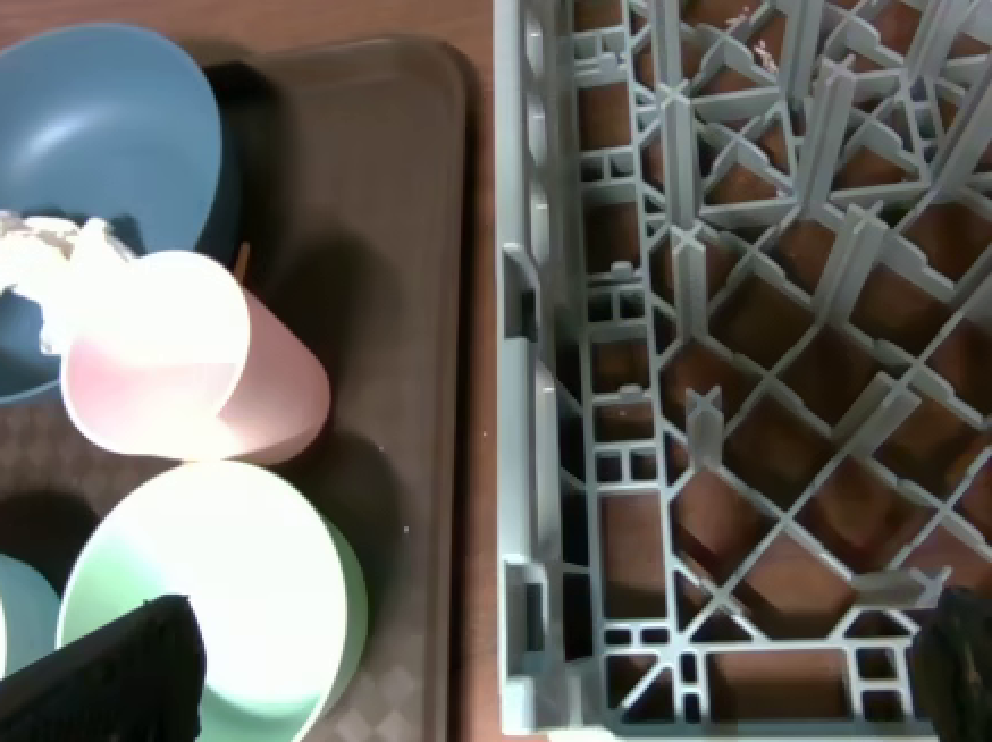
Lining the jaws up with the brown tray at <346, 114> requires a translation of 11 centimeters left and 4 centimeters up.
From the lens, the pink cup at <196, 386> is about 30 centimeters away.
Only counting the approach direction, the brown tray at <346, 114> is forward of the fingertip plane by 33 centimeters.
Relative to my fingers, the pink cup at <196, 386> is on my left.
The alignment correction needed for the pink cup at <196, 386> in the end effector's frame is 14 centimeters left and 5 centimeters down.
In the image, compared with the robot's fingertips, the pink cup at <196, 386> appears higher.
